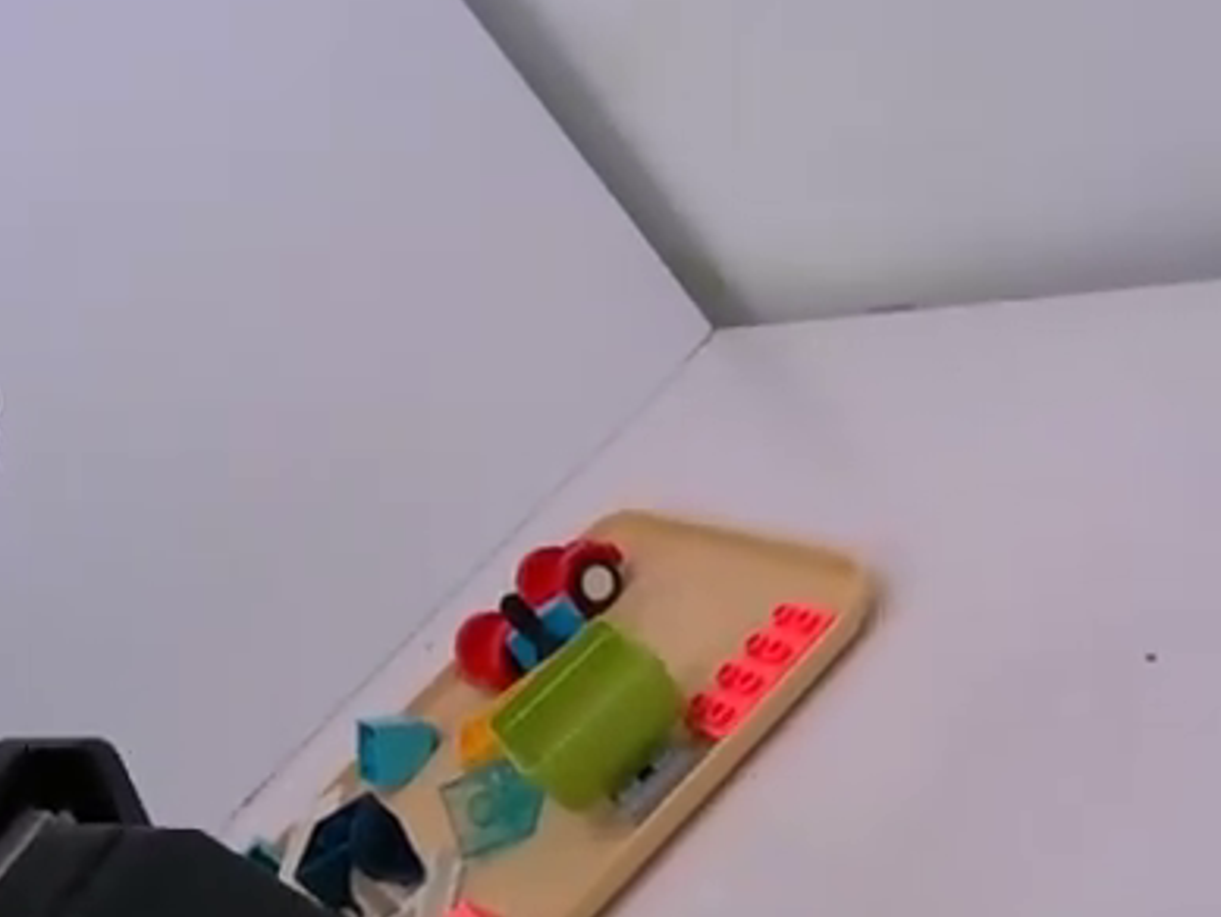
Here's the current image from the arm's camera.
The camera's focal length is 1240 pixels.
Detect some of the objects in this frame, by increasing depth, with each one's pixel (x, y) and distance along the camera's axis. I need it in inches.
1. green plastic container: [588, 717], 17.6 in
2. red toy brick: [714, 714], 17.8 in
3. red toy brick: [742, 679], 18.0 in
4. red toy brick: [773, 651], 18.0 in
5. red toy brick: [801, 620], 18.2 in
6. dark blue block: [362, 836], 19.3 in
7. teal plastic block: [491, 808], 19.6 in
8. red toy car: [557, 588], 23.6 in
9. teal plastic block: [393, 752], 24.2 in

